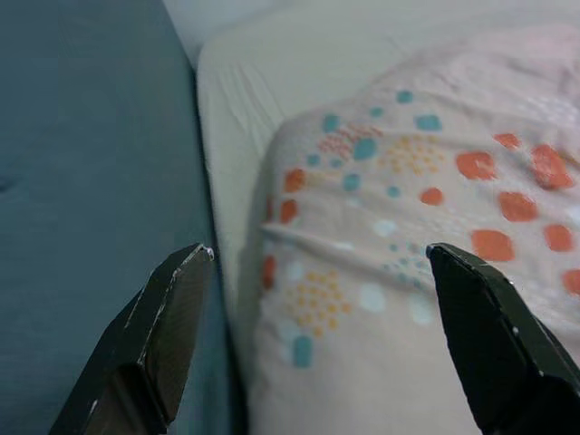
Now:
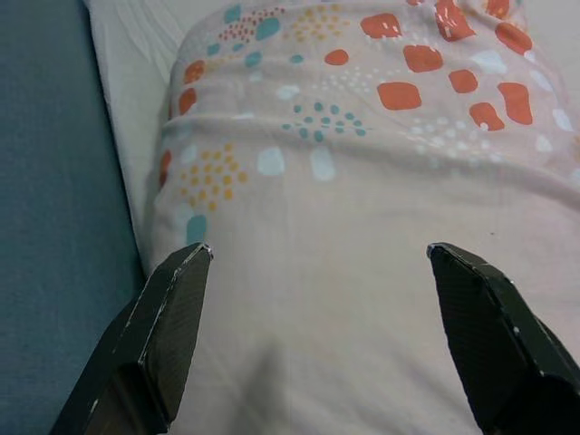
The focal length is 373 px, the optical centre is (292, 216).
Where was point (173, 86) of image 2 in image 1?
[273, 185]
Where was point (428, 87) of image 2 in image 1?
[521, 240]
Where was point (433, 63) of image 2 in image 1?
[527, 214]
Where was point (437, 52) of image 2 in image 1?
[531, 201]
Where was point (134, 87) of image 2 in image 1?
[233, 161]
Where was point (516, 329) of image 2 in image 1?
on the gripper
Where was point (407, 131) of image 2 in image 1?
hidden
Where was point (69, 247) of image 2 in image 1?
hidden
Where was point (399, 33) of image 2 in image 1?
[494, 175]
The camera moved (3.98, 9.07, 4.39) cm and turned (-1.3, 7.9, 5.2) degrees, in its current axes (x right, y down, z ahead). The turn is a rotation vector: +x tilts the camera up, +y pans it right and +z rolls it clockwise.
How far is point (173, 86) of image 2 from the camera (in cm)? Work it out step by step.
Match in image 1: (273, 185)
Lens distortion: small
Corrected for the turn = (273, 185) rotated by (1.3, -7.9, -5.2) degrees = (218, 180)
Parallax in y = 180 - 86 = 94 px
Pixels from centre = 180 - 216 = -36 px
Depth = (focal length * move down - pixels from centre * move ahead) / parallax = (373 * 9.07 - (-36) * 4.39) / 94 = (3383.11 - (-158.04)) / 94 = 3541.15 / 94 = 37.7 cm
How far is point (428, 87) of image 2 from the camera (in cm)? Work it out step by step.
Match in image 1: (521, 240)
Lens distortion: small
Corrected for the turn = (521, 240) rotated by (1.3, -7.9, -5.2) degrees = (456, 213)
Parallax in y = 213 - 87 = 126 px
Pixels from centre = 213 - 216 = -3 px
Depth = (focal length * move down - pixels from centre * move ahead) / parallax = (373 * 9.07 - (-3) * 4.39) / 126 = (3383.11 - (-13.17)) / 126 = 3396.28 / 126 = 27.0 cm
